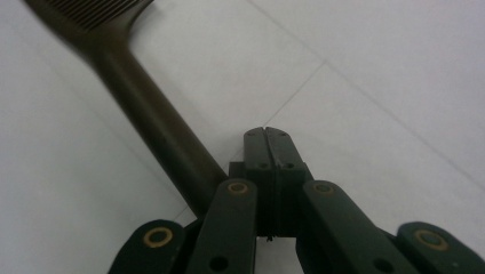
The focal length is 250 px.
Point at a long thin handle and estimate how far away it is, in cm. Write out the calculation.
Location: (195, 171)
Edge pixels: (143, 138), (177, 114)
Size in the image = sqrt((177 - 143)^2 + (138 - 114)^2) = 42 px
Actual size: about 1.5 cm
Depth = focal length * actual size / size in the image = 250 * 1.5 / 42 = 8.9 cm
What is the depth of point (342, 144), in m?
0.111
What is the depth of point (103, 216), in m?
0.113
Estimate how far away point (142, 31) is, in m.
0.125
